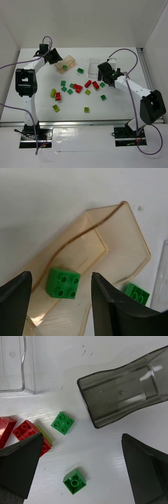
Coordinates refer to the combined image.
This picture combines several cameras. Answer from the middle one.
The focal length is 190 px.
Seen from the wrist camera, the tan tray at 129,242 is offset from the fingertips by 0.105 meters right.
